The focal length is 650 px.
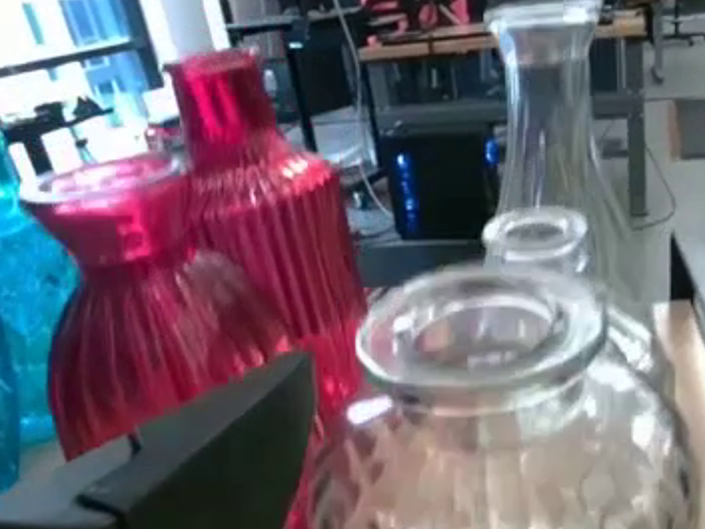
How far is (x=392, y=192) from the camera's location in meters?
3.037

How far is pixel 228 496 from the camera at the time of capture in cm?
8.1

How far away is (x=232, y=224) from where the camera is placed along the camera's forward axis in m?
0.188

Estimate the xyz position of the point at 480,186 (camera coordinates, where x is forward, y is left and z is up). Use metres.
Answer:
(2.823, -0.570, 0.347)

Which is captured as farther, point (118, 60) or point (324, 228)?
point (118, 60)

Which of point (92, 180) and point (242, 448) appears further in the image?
point (92, 180)

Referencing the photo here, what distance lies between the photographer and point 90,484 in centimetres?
6.8

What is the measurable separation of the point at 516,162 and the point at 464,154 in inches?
104.88

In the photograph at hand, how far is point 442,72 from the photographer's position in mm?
3199

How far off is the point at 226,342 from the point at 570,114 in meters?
0.120

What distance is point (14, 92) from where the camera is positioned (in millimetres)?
4013

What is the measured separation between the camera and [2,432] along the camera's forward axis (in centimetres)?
23.5

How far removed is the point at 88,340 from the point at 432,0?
3.468m

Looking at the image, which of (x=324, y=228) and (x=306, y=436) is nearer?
(x=306, y=436)

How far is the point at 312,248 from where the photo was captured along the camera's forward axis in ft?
0.668

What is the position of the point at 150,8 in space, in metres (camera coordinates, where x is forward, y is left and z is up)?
(4.725, 1.338, 1.743)

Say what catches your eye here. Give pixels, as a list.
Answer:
- squat clear vase (498, 472)
- taller clear bottle (548, 86)

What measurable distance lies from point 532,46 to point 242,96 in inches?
3.47
